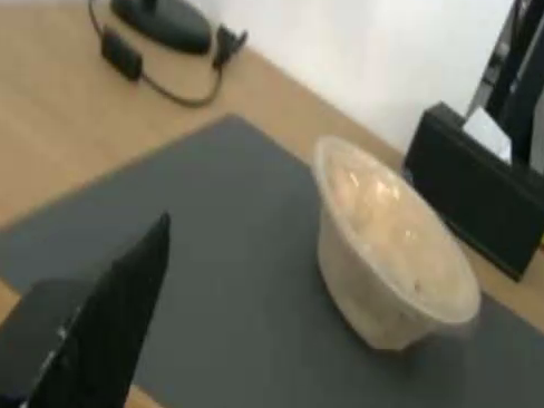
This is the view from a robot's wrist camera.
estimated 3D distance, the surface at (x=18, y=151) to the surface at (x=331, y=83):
57.4 cm
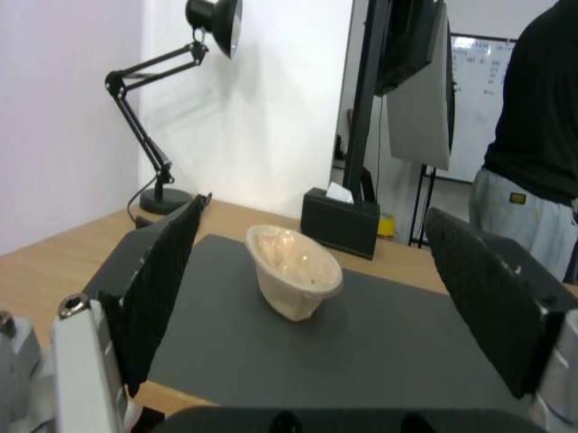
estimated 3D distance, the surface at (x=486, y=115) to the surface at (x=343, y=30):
230.0 cm
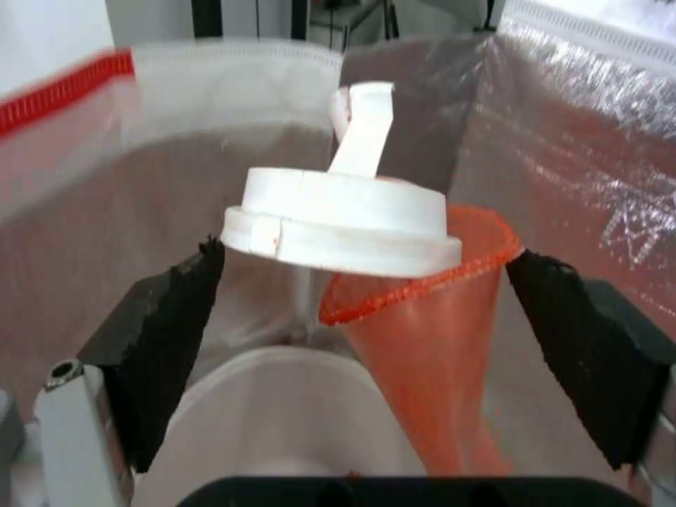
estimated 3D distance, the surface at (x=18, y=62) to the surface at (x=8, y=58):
2.0 cm
